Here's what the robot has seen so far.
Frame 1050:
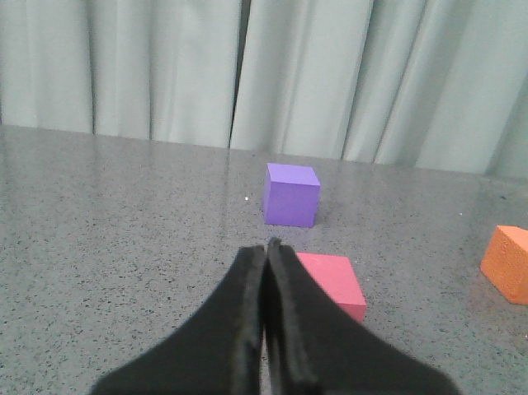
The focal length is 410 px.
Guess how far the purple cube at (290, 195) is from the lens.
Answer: 0.493m
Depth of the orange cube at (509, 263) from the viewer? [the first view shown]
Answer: 0.428m
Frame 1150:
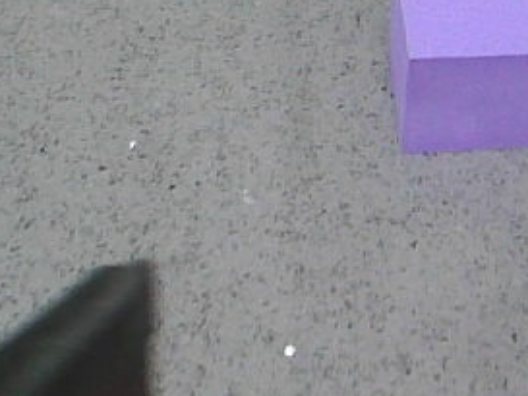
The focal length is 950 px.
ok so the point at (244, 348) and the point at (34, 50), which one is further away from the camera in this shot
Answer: the point at (34, 50)
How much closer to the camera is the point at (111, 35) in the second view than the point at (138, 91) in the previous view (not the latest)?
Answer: 0.223m
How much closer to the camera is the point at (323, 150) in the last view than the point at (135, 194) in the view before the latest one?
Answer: 0.120m
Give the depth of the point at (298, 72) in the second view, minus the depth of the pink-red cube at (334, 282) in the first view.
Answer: 0.113m
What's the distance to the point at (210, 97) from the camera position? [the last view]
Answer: 0.427m
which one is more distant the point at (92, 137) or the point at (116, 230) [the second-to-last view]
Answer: the point at (92, 137)
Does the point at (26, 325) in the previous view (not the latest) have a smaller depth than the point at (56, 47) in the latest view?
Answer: yes
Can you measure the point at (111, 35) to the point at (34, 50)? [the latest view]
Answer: 0.035m
